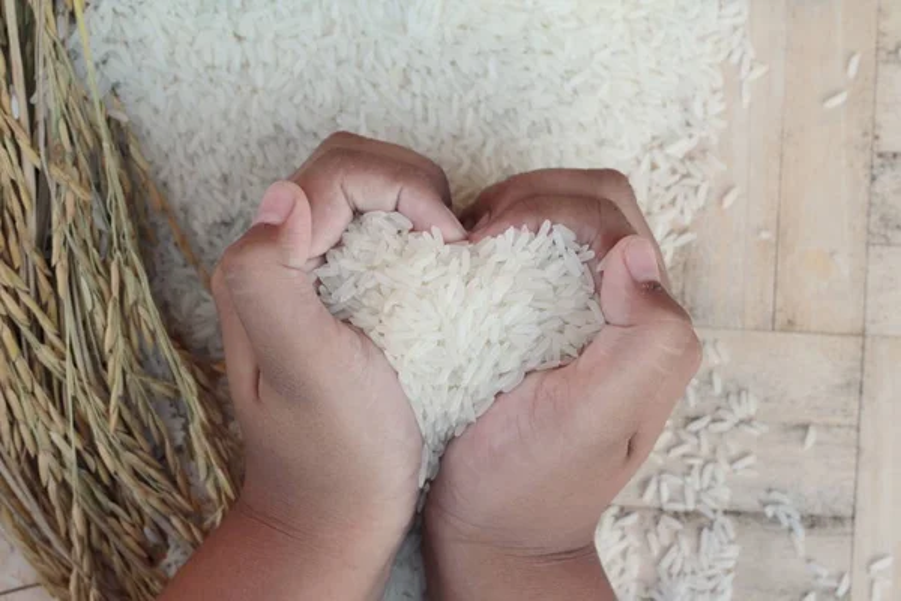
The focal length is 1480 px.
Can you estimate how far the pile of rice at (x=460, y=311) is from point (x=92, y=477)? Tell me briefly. About 0.140 metres.
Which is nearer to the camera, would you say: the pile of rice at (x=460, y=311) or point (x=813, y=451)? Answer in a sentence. The pile of rice at (x=460, y=311) is closer.
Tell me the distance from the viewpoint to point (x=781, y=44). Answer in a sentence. That's 0.504 metres.
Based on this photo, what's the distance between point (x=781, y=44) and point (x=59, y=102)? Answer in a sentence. They're about 0.239 metres apart.
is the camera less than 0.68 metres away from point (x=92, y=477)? yes
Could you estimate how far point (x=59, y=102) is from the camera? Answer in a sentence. It's roughly 0.441 metres from the lens.
